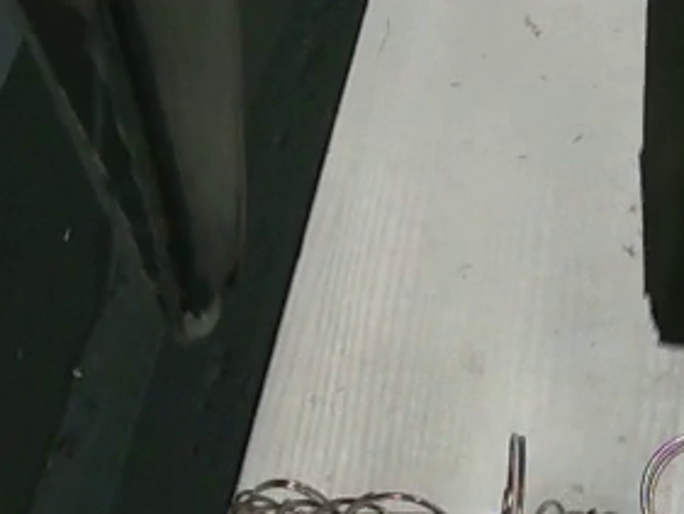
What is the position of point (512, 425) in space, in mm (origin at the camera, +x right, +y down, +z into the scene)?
(55, 53, 306)

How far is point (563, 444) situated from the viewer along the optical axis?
299mm

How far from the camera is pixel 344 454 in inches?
12.42

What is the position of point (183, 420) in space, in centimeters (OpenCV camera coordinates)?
(-5.0, 5.2, 33.3)

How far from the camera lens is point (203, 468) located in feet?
1.067

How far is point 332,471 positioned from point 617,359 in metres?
0.097

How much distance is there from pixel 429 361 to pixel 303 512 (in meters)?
0.060

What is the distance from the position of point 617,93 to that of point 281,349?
0.477 ft

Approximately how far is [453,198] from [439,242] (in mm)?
17

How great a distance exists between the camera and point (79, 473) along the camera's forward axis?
13.30 inches

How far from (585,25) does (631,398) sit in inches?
5.37

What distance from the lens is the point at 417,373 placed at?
0.319 m

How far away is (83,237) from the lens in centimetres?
36.2

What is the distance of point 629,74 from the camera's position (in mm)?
328

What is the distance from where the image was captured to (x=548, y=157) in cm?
33.0

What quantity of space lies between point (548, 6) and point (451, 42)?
39 mm

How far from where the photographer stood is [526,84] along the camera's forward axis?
0.341 metres

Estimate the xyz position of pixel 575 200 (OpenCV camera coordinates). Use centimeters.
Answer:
(8.1, -1.9, 32.3)
